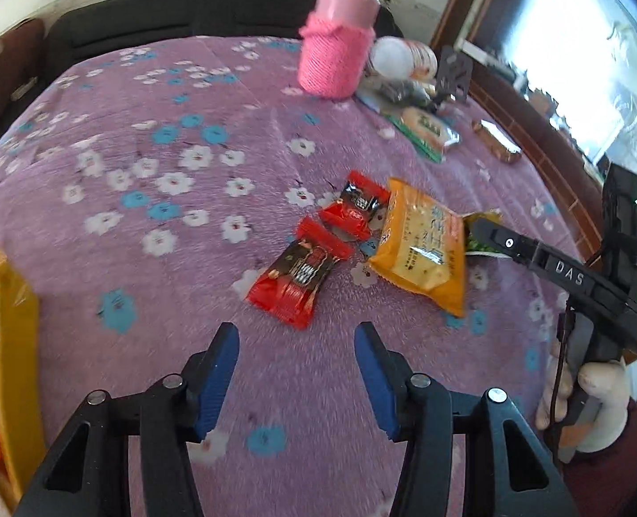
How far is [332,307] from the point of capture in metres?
0.159

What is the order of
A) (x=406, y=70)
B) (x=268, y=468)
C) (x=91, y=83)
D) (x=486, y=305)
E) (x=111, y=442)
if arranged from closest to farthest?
1. (x=111, y=442)
2. (x=268, y=468)
3. (x=486, y=305)
4. (x=91, y=83)
5. (x=406, y=70)

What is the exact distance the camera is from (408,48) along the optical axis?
33.7 cm

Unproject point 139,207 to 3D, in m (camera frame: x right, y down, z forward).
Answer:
(-0.121, -0.035, 0.155)

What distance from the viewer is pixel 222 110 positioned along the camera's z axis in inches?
8.19

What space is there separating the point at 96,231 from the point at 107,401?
13.1cm

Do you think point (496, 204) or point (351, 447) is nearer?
point (351, 447)

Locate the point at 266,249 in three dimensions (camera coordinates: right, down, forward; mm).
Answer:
(-32, -5, 167)

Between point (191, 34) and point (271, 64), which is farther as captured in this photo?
point (191, 34)

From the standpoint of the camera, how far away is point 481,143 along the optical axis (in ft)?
1.154

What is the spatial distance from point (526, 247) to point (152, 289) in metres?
0.241

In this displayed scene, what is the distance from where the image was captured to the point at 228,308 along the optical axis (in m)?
0.143

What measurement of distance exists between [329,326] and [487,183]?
28.1cm

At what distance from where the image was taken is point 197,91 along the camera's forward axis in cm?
25.0

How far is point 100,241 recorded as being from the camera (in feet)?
0.444

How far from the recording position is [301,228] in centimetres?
16.7

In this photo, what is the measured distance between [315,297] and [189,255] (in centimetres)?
7.9

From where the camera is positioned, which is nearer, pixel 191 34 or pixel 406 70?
pixel 406 70

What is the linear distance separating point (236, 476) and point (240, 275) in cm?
11.3

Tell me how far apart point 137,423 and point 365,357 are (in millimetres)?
81

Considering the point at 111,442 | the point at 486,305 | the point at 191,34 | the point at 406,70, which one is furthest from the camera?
the point at 191,34

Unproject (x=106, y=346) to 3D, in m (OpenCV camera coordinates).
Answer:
(-0.114, 0.049, 0.110)

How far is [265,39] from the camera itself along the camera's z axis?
371mm
